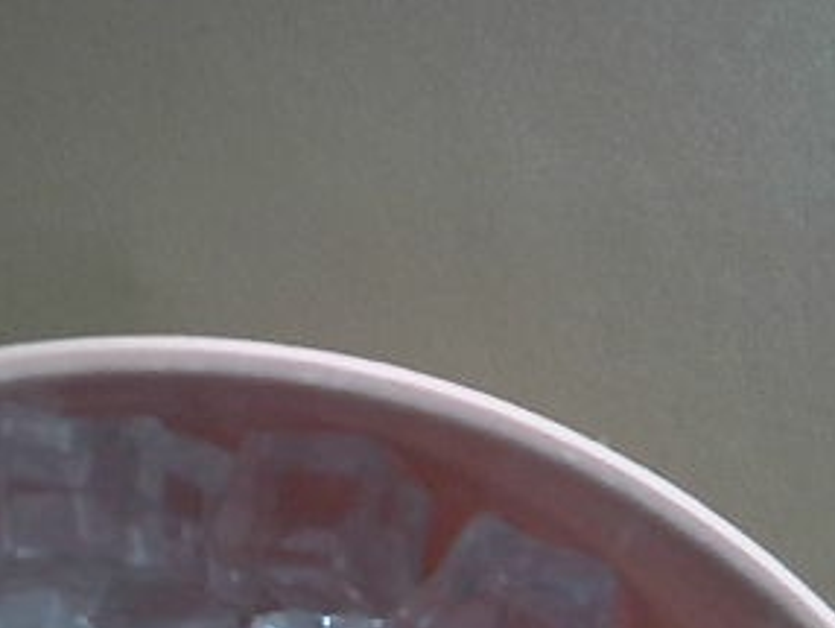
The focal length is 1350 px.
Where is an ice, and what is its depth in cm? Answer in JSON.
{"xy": [322, 521], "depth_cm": 18.7}
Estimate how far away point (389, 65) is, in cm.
23.4
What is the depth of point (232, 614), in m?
0.19
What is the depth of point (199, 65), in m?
0.23
